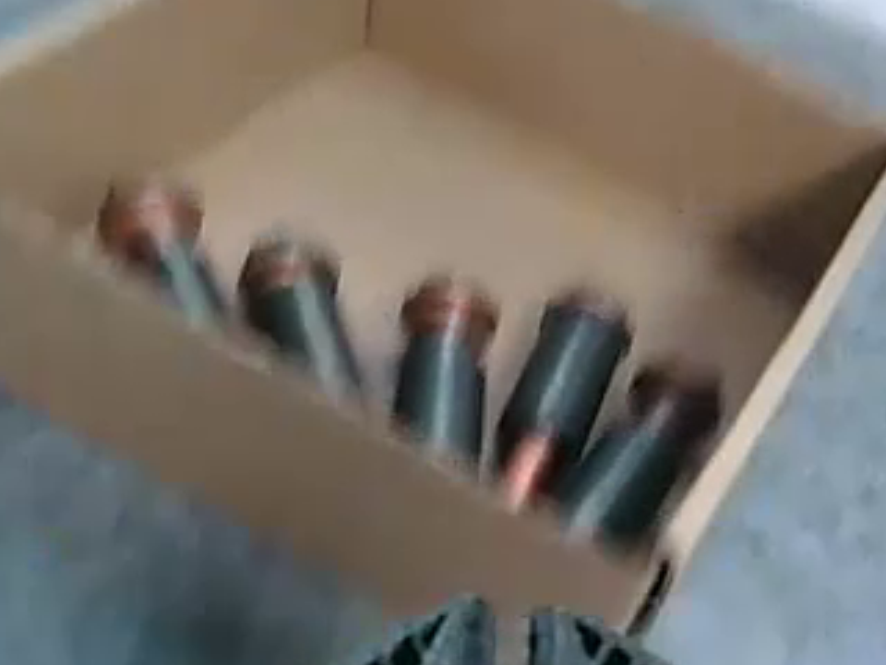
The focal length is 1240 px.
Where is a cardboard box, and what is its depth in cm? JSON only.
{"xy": [377, 76], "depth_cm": 33.3}
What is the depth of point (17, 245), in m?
0.202
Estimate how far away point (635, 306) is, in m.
0.298
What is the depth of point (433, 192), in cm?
30.7
